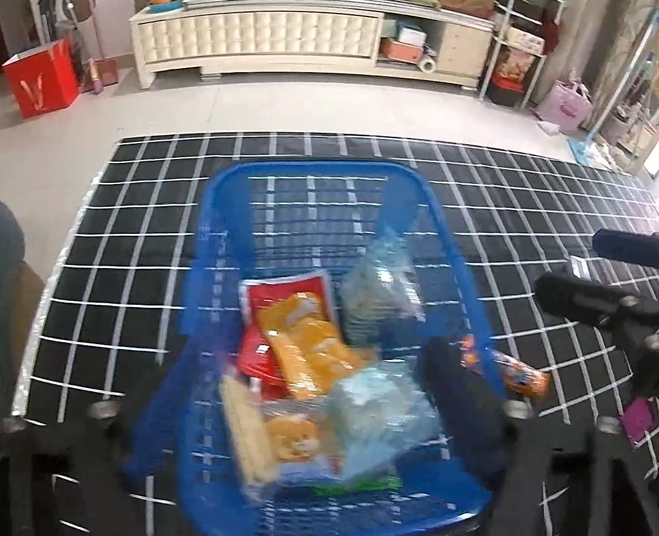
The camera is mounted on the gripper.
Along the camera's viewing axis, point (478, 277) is 381 mm out.
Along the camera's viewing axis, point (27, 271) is 514 mm out.
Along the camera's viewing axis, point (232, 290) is 290 mm out.
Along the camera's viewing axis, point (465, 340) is 208 mm out.
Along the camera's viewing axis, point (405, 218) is 293 mm out.
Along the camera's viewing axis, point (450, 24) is 1285 mm out.
